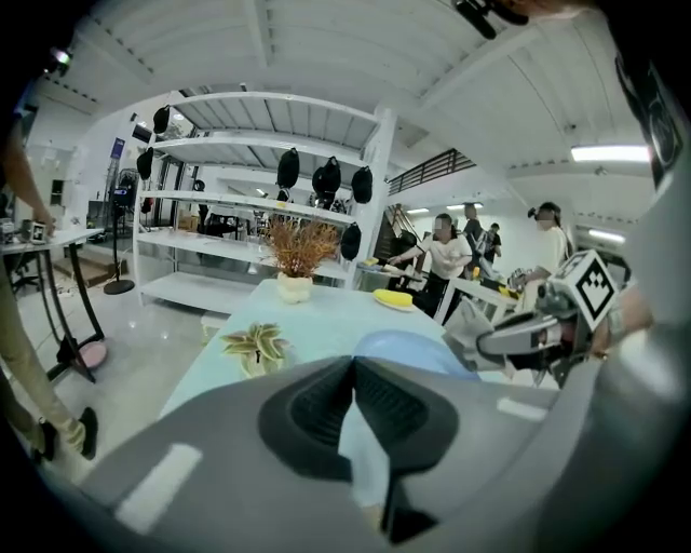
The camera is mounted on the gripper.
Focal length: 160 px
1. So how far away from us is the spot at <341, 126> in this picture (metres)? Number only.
1.147
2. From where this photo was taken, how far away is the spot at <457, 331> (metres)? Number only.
0.190
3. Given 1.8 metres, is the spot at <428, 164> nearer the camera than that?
no
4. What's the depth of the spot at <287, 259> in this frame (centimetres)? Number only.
41.5
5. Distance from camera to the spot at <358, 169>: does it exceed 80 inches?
no
